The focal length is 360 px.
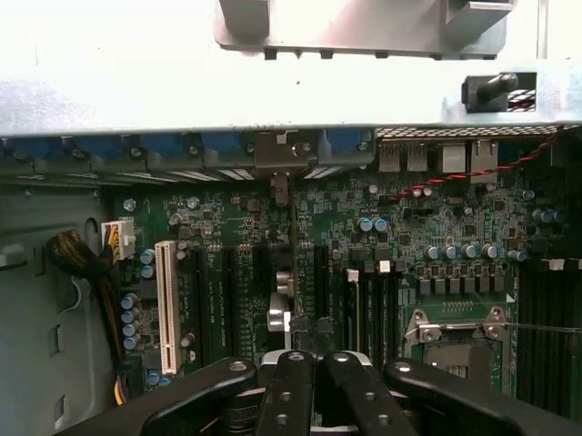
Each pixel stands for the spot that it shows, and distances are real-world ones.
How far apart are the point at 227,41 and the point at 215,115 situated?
19.1 centimetres

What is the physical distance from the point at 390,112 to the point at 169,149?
0.239 feet

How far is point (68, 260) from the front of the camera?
169 mm

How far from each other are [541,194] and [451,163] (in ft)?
0.281

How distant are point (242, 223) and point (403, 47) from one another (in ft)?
0.553

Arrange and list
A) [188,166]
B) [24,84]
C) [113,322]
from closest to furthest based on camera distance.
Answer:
[24,84]
[188,166]
[113,322]

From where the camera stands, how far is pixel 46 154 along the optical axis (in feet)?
0.388

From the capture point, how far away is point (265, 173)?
167 mm

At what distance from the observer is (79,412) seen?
0.201 meters

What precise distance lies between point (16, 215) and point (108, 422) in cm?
12.4

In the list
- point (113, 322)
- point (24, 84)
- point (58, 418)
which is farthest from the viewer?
point (113, 322)

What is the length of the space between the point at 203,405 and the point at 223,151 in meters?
0.081

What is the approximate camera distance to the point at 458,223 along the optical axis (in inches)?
9.64

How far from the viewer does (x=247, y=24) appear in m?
0.235

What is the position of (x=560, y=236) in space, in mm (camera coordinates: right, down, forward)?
(190, 10, 248)

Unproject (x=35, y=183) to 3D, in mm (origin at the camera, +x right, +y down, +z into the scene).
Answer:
(-114, -18, 158)

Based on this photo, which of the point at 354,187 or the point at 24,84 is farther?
the point at 354,187

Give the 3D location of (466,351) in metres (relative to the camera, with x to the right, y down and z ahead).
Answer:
(0.124, 0.090, 0.249)

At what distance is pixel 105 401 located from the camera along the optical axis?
0.747 ft

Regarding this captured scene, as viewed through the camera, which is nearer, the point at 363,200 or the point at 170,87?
the point at 170,87

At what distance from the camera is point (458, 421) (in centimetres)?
8.6

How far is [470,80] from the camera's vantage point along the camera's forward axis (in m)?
0.089

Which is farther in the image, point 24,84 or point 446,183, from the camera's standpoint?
point 446,183
